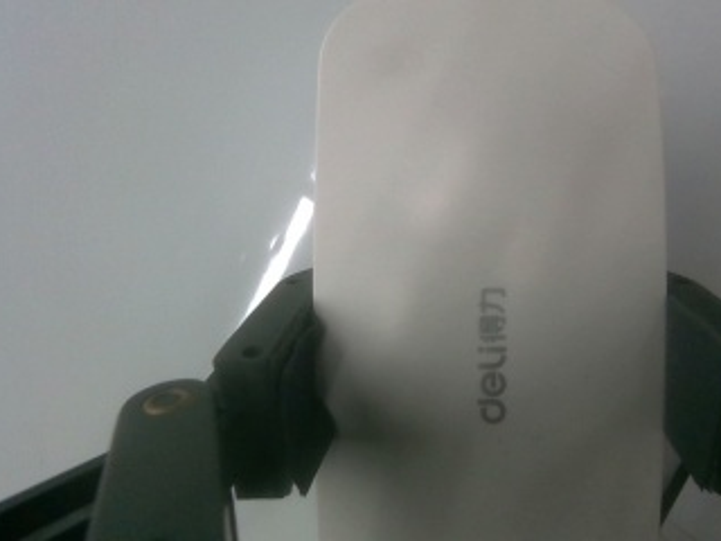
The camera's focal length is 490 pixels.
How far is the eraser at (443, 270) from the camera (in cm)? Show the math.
Real size ≈ 5.9 cm
Opposite edges: (314, 270), (665, 270)
Size in the image = 665 - 314 = 351 px
Distance from the camera = focal length × real size / size in the image = 490 × 5.9 / 351 = 8.2 cm
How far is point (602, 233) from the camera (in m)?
0.081
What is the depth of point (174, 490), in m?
0.051
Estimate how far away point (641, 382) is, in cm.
8.0
